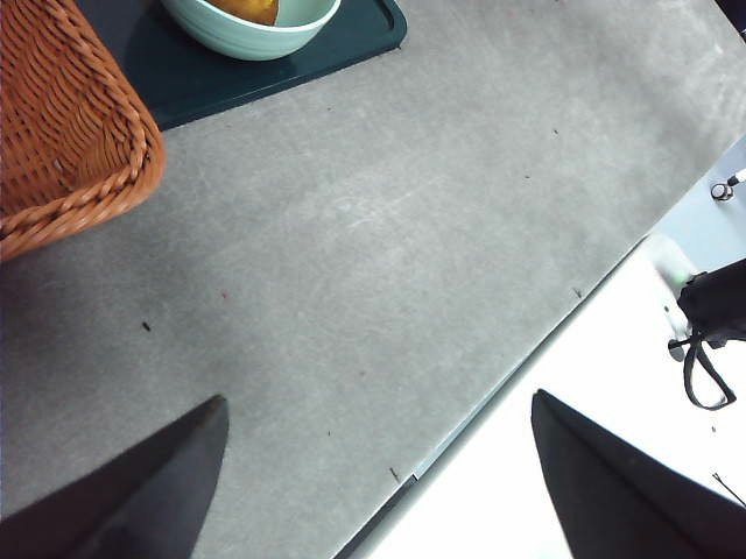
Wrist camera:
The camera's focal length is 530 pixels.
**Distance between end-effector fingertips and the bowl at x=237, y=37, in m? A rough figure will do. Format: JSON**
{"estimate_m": 0.27}

